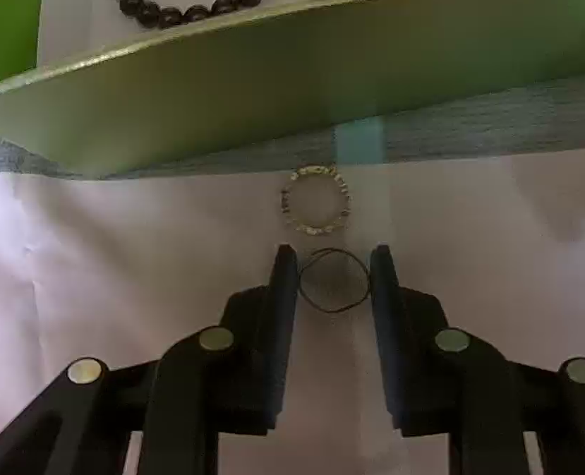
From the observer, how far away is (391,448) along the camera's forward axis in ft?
0.416

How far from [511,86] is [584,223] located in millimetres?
56

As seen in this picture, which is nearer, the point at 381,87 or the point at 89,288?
the point at 381,87

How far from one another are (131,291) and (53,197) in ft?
0.142

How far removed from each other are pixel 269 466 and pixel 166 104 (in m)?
0.112

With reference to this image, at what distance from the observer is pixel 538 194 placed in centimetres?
13.0

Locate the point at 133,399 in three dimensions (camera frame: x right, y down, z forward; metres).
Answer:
(-0.030, 0.032, 0.076)

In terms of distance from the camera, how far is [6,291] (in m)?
0.136

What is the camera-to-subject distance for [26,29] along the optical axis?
0.313 feet

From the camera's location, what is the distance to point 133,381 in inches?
3.15

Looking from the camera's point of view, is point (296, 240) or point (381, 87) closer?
point (381, 87)

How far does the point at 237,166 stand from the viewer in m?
0.134

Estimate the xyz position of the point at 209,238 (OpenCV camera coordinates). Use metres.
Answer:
(-0.025, 0.001, 0.133)

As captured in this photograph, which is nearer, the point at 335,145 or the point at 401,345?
the point at 401,345

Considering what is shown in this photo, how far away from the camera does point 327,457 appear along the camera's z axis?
0.418 ft

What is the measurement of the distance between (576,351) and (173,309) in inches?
5.34

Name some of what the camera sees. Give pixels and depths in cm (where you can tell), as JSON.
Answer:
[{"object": "thin dark ring", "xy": [334, 283]}, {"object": "green box", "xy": [260, 94], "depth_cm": 9.6}, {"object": "studded ring", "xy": [315, 200]}]

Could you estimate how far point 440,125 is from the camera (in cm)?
13.2
